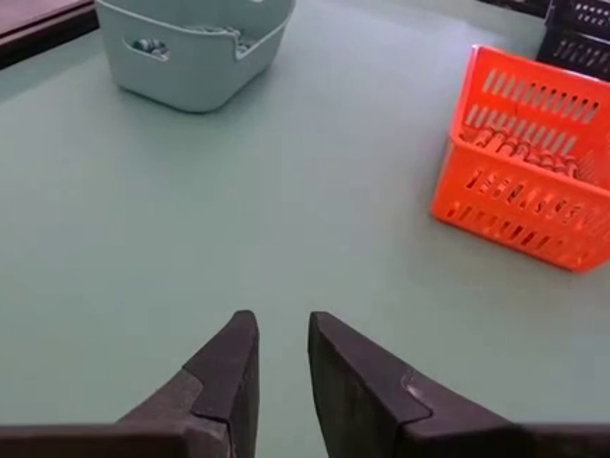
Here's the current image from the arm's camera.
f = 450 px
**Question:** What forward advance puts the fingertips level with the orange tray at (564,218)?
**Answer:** Around 0.131 metres.

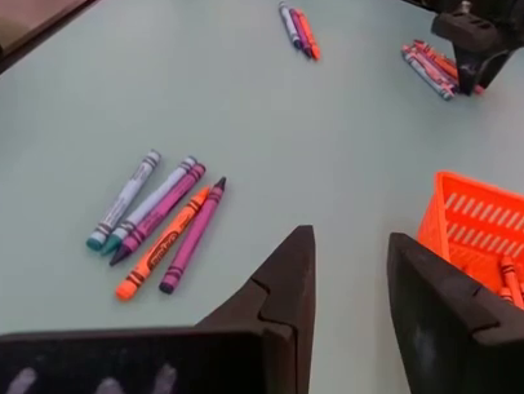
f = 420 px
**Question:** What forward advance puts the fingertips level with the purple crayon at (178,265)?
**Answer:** Around 0.115 metres.

